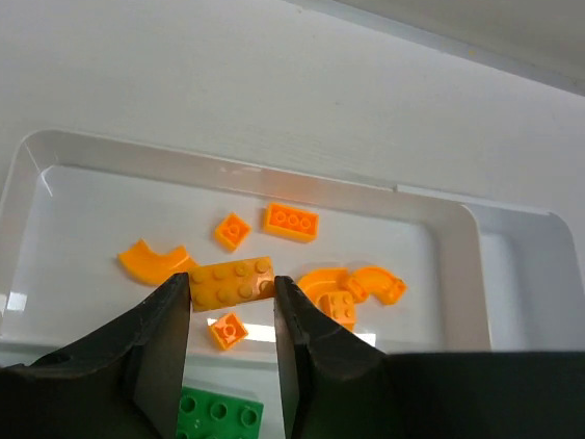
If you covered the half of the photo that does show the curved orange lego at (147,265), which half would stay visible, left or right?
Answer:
right
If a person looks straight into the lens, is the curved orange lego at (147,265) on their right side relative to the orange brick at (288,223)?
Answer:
yes
